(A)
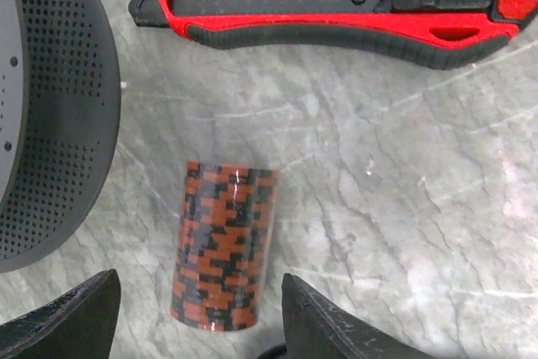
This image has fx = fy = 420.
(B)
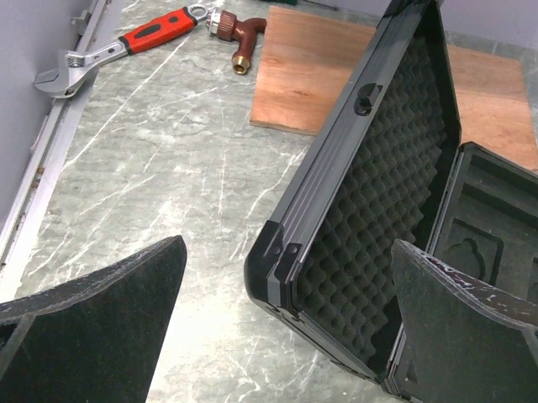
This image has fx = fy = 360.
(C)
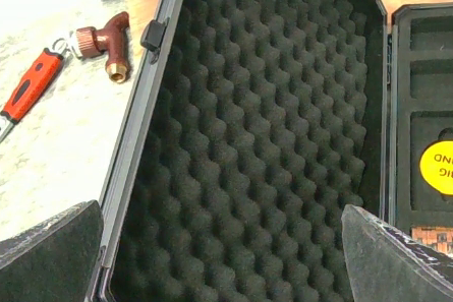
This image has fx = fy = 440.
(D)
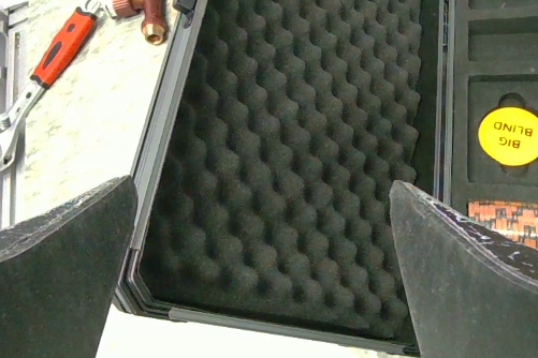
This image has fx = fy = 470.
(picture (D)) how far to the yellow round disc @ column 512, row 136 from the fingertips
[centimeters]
Measured from the fingertips, the yellow round disc @ column 512, row 136 is 27.6cm away.
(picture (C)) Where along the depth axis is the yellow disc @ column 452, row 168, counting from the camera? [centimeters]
The camera is separated from the yellow disc @ column 452, row 168 by 36.4cm.
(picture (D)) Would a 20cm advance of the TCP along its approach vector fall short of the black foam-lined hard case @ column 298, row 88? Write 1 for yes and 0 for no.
0
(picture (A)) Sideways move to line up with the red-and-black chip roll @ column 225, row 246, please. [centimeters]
The lateral offset of the red-and-black chip roll @ column 225, row 246 from the gripper fingertips is 0.9cm right.
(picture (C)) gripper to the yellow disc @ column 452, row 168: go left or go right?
Horizontally, the yellow disc @ column 452, row 168 is offset from the gripper to the right.
